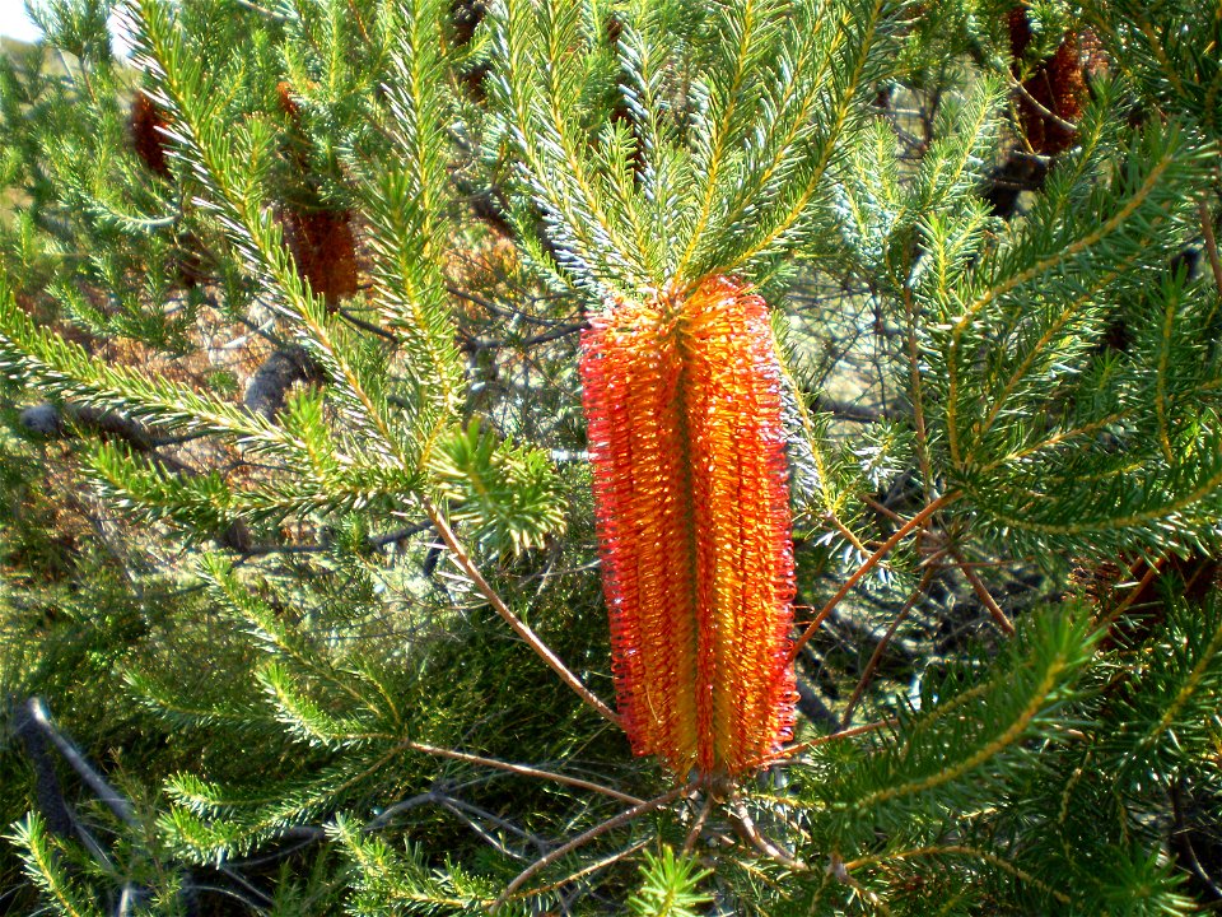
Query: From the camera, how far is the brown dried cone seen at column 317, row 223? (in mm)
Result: approx. 804mm
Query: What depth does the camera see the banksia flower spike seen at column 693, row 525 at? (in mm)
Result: approx. 354mm
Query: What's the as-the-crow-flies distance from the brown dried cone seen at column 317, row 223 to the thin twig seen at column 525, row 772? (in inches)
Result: approx. 19in
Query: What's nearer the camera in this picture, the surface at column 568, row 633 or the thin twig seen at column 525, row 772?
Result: the thin twig seen at column 525, row 772
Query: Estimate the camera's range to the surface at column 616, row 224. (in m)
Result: approx. 0.37m
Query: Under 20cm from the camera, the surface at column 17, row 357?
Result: no
